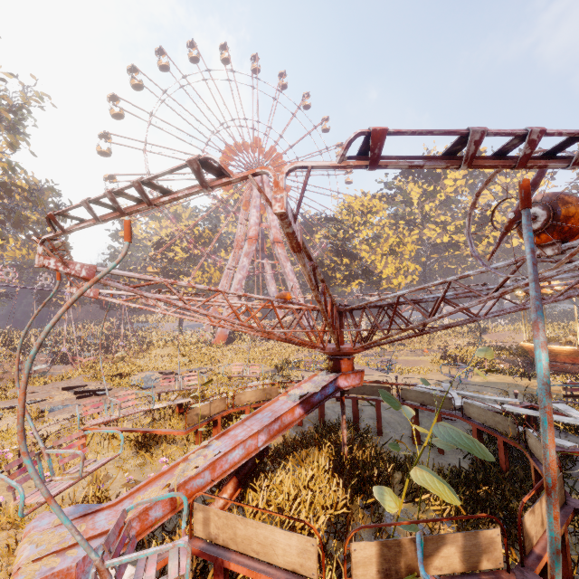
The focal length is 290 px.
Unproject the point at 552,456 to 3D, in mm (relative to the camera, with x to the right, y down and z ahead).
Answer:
(925, 587, 1019)

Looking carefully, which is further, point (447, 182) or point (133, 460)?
point (447, 182)

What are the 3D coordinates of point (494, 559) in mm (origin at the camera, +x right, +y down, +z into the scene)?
(1940, 2556, 2740)

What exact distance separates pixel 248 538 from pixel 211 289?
9.30 ft

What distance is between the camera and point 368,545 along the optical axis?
8.69 feet

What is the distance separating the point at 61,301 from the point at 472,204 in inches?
2578

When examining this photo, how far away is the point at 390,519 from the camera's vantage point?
455 cm

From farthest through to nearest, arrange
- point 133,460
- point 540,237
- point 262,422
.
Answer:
point 133,460
point 262,422
point 540,237

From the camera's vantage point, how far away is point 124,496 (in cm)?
392

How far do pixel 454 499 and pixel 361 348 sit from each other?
3036 mm

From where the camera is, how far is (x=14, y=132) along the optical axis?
106ft

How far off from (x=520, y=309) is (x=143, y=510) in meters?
5.71

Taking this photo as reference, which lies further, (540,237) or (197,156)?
(540,237)

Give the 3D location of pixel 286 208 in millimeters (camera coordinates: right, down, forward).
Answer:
(-16, -417, 1491)

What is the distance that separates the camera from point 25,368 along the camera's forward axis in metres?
1.80

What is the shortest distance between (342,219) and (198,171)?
38.5m

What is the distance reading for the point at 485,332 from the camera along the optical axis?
3694 centimetres

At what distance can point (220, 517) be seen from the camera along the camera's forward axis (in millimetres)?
3135

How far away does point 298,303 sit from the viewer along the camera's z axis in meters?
5.28

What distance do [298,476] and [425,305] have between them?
4967cm

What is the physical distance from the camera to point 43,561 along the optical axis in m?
2.97

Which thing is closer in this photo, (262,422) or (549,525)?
(549,525)

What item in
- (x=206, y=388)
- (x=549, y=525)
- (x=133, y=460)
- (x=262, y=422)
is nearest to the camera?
(x=549, y=525)
